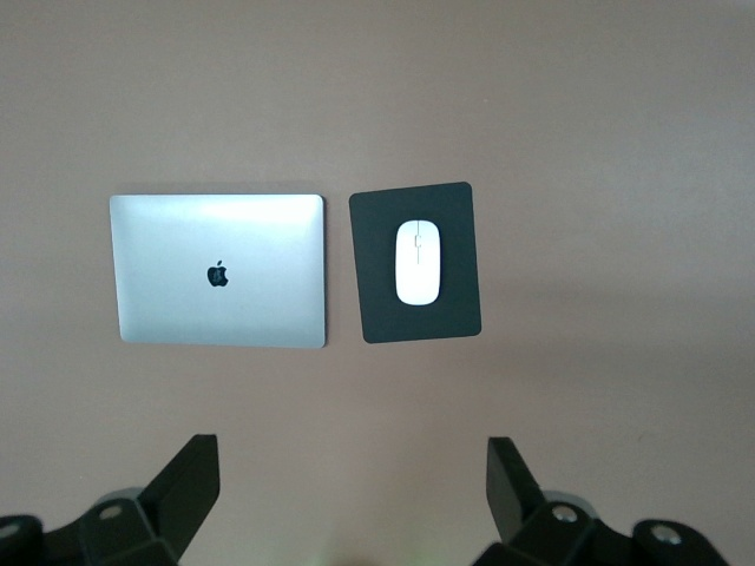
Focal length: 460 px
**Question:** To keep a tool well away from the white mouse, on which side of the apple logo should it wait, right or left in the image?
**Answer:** left

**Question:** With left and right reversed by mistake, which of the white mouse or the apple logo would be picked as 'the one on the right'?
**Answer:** the apple logo

